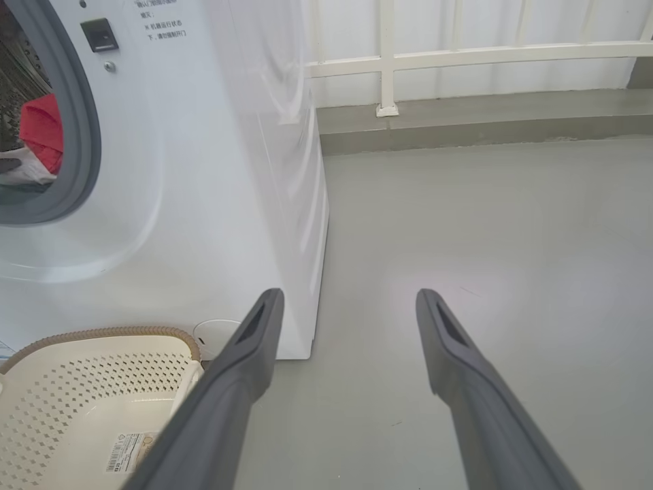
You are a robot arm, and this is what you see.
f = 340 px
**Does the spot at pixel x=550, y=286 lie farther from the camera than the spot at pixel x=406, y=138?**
Nope

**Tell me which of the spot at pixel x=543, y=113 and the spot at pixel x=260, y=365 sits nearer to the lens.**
The spot at pixel x=260, y=365

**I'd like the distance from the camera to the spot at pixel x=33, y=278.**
17.6 inches

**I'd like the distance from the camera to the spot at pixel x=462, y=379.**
2.9 inches

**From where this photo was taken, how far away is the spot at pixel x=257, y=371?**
3.2 inches

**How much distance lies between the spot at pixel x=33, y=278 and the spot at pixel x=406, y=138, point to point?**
39.5 inches

